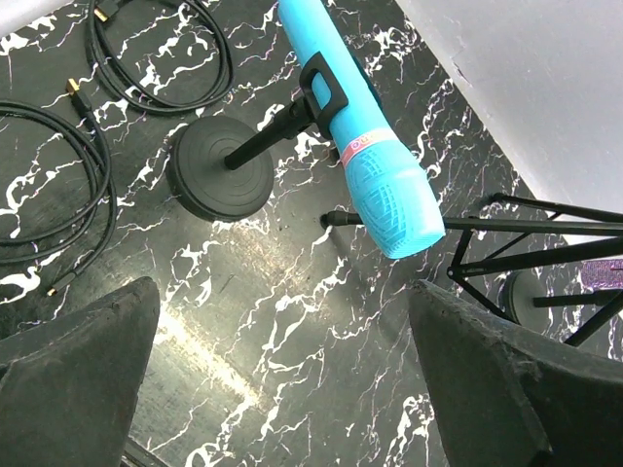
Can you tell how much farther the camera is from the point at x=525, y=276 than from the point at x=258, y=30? roughly 7.9 in
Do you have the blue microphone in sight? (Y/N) Y
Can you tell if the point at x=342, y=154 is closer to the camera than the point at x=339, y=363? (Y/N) Y
